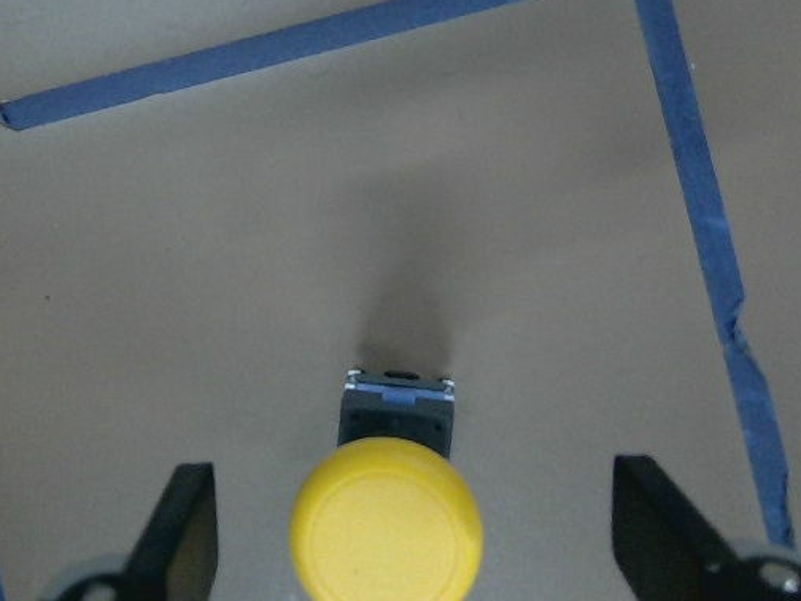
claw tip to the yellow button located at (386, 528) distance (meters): 0.01
